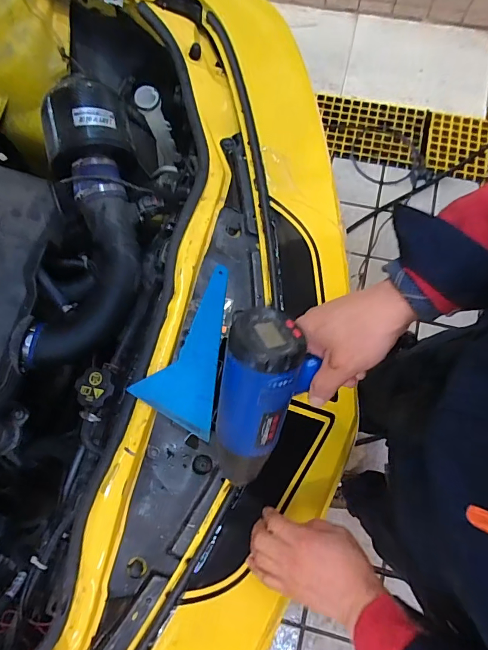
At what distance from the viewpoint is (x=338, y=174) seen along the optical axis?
5.469 feet

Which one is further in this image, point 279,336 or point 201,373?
point 201,373

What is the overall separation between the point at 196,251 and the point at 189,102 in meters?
0.33

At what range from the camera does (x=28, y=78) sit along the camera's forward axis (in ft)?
2.89

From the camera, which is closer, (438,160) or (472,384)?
(472,384)

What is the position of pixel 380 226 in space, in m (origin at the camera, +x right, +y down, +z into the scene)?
(0.504, -0.363, 1.567)

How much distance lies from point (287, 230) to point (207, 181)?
6.50 inches

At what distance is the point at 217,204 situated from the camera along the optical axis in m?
0.72

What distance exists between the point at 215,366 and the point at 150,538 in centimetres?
26.3

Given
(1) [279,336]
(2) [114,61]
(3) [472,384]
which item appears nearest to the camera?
(3) [472,384]

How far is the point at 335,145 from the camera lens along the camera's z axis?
1.74 m

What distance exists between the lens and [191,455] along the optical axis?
591 mm

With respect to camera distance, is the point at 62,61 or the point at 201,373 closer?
the point at 201,373

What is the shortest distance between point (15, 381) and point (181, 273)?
327mm

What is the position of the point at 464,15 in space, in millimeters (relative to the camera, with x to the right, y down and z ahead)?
(917, -1292, 1816)

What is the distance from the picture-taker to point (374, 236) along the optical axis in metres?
1.57

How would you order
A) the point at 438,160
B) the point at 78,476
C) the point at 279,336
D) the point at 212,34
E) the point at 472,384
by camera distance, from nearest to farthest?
the point at 472,384 → the point at 279,336 → the point at 78,476 → the point at 212,34 → the point at 438,160

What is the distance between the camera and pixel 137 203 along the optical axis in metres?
0.75

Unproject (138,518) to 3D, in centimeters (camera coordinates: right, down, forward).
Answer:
(-15.3, 28.1, 56.4)

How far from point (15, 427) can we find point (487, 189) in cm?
80.0

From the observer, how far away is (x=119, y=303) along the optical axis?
710 mm

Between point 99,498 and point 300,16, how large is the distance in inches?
88.21

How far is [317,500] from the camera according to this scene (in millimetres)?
642
